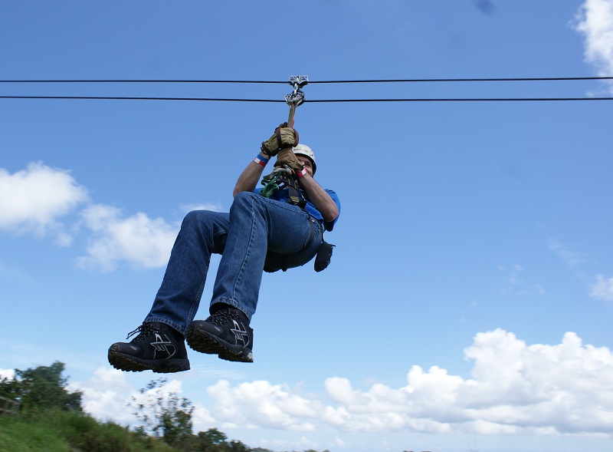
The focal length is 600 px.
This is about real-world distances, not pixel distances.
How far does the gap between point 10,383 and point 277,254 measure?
20.5 ft

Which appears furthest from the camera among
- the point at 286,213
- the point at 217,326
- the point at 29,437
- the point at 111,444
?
the point at 111,444

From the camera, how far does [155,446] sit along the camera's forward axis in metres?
6.79

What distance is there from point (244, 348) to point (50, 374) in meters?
7.16

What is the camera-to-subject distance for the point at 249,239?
3.51 meters

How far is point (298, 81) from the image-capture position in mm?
4973

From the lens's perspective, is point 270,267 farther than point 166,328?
Yes

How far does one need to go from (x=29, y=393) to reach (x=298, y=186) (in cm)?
615

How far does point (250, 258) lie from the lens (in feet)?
11.4

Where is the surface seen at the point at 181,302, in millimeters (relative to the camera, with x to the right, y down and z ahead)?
(-766, 468, 3664)

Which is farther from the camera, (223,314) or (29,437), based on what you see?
(29,437)

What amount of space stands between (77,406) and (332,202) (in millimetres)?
6200

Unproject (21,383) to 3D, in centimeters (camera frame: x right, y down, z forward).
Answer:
(-407, 224, 856)

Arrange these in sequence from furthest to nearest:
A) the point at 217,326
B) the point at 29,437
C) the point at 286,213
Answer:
the point at 29,437 → the point at 286,213 → the point at 217,326

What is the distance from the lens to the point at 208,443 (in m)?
8.43

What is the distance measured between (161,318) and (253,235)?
0.75 m

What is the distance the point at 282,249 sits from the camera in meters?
3.92

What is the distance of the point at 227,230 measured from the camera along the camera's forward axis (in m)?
3.94

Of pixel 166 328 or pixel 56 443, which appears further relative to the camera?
pixel 56 443

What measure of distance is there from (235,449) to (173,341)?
540 cm

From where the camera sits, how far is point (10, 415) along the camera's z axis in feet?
17.0

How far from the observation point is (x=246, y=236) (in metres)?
3.51

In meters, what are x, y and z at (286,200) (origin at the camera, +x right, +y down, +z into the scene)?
(-0.14, -0.18, 4.23)
